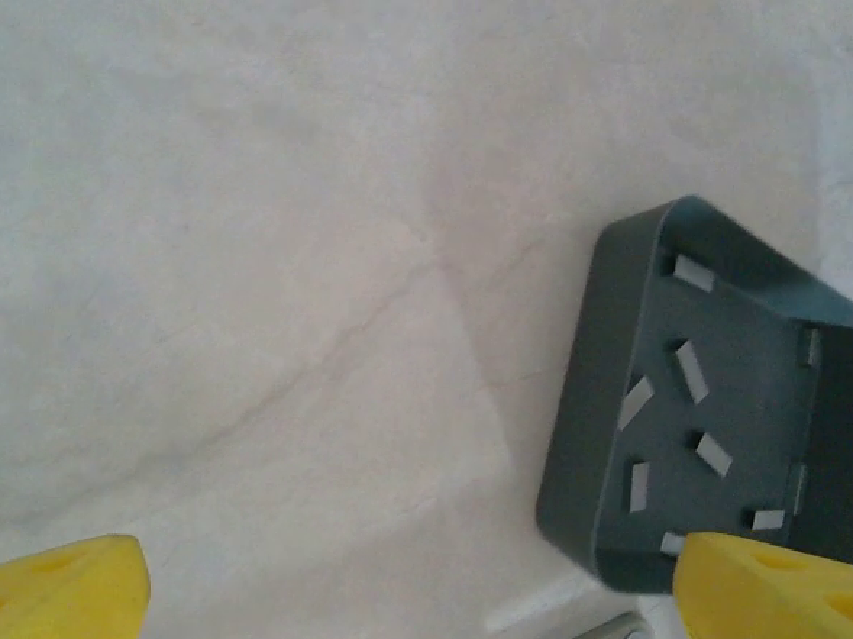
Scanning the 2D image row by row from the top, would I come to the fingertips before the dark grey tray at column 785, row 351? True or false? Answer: false
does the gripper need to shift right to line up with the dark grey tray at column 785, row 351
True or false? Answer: true
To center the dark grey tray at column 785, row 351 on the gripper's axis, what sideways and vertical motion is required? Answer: right: 10.2in and down: 3.9in
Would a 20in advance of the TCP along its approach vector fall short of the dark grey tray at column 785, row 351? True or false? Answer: false
